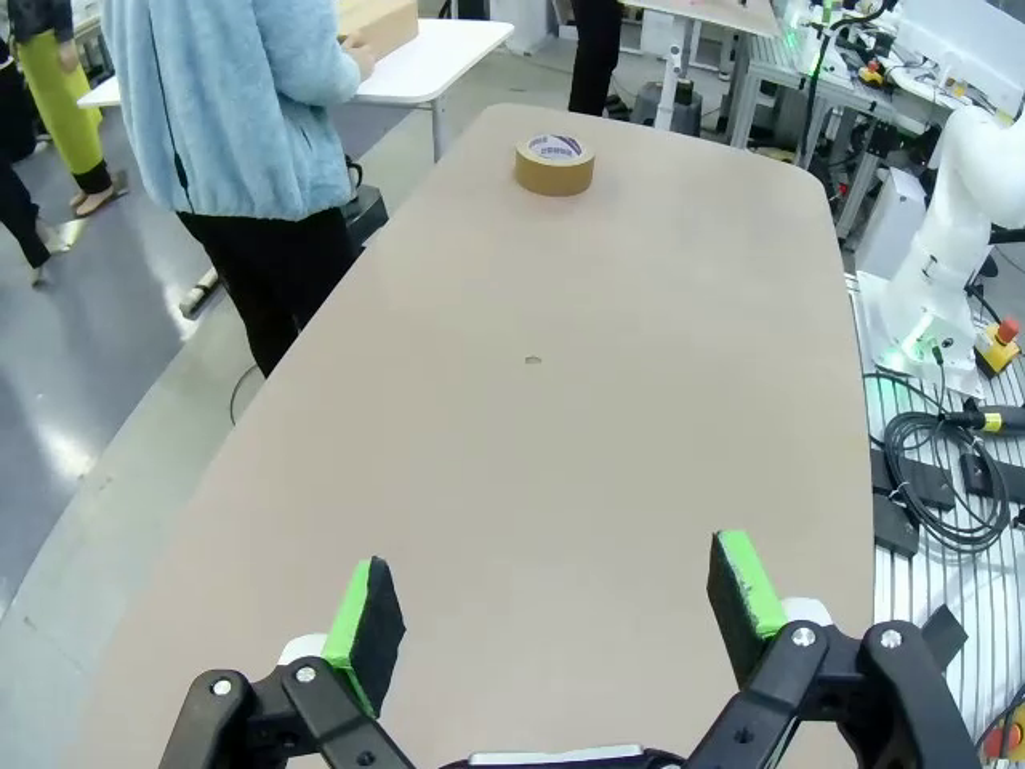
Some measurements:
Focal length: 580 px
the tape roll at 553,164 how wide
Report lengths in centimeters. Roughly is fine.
~10 cm
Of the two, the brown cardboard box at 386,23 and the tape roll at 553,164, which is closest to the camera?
The tape roll
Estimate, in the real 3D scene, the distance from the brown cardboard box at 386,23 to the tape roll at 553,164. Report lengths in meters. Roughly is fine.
~0.75 m
